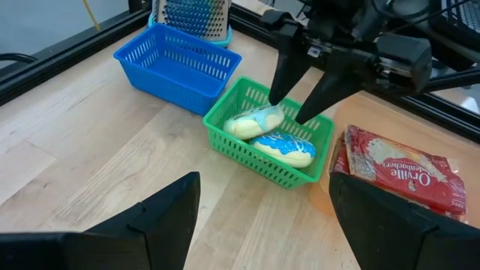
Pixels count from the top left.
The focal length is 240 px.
Operator: From where this photo was taken, how far away is the blue-iced donut in m? Number only.
Robot: 0.285
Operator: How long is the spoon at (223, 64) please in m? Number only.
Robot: can't see any spoon
Operator: At which pixel can you see a pale donut, and how far away, in m?
Robot: (253, 122), 0.294 m
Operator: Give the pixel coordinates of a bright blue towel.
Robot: bright blue towel not found
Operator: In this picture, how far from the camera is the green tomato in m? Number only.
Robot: not visible
